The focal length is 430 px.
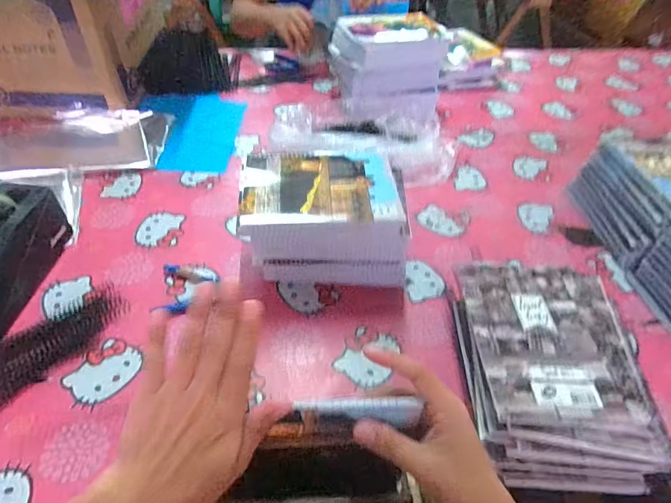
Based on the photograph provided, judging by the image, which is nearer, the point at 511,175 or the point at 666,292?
the point at 666,292

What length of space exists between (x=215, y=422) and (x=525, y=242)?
0.596 meters

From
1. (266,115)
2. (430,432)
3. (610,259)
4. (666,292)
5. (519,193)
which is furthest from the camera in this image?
(266,115)

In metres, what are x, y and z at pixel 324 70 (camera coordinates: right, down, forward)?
(-0.030, -0.452, 1.069)

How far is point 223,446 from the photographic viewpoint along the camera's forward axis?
0.295 meters

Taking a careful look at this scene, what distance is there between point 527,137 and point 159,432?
3.139 feet

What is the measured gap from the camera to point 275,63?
117.1 centimetres

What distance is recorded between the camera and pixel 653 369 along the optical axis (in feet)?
1.836

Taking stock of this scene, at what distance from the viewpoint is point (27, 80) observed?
829mm

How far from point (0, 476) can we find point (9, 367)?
12.6 cm

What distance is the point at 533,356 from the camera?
46.0cm

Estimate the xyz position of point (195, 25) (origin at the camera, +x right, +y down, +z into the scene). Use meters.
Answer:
(-0.695, -1.121, 2.091)

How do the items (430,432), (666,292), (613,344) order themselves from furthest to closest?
(666,292) > (613,344) > (430,432)

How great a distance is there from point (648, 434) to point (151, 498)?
0.440m

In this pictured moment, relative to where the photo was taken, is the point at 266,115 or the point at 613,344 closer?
the point at 613,344

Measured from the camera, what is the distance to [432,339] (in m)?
0.565

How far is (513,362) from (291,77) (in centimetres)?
89.1

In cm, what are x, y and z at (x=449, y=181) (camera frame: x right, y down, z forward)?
(21.5, -13.2, 82.5)

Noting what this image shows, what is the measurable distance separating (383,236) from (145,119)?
2.116ft

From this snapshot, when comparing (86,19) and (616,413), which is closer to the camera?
(616,413)

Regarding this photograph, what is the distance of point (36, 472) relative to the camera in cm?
41.5

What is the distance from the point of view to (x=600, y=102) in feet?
3.660

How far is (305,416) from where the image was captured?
1.097 feet
